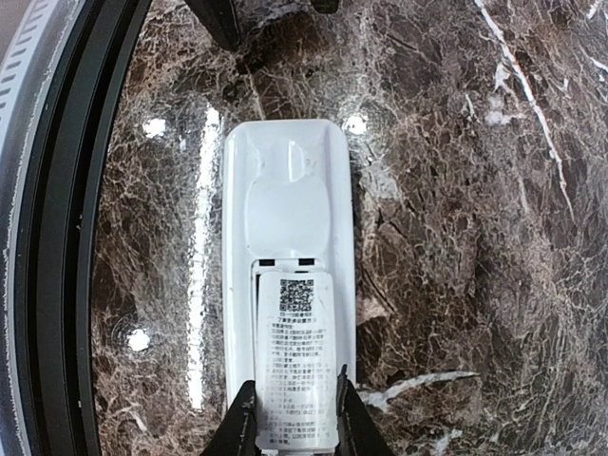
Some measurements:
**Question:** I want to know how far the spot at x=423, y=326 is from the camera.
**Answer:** Approximately 5.0 in

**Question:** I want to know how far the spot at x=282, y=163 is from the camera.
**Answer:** Approximately 4.5 in

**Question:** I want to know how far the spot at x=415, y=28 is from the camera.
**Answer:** Approximately 5.7 in

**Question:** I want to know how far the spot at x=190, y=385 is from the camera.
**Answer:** Approximately 4.9 in

